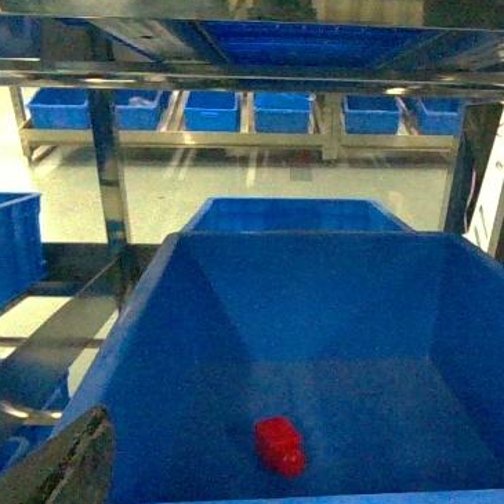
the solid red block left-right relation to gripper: Left.
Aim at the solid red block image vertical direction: Down.
